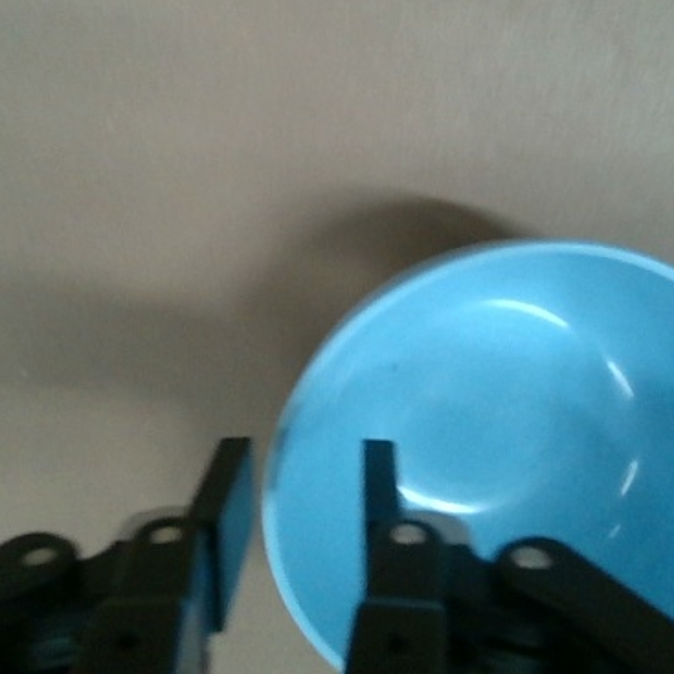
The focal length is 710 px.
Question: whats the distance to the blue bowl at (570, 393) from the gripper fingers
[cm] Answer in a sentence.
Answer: The distance from the fingertips to the blue bowl is 8.8 cm.

